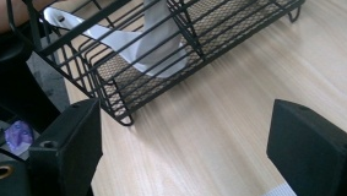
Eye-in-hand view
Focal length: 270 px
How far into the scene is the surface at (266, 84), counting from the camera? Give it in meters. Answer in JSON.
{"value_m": 0.243}
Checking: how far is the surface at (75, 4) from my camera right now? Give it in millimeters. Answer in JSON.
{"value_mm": 411}
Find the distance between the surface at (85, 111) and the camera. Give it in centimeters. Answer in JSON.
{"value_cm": 8.8}
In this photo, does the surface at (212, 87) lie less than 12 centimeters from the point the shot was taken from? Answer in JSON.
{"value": false}
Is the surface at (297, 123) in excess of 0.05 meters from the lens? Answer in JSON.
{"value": true}
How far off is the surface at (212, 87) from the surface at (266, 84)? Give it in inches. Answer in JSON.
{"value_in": 1.9}
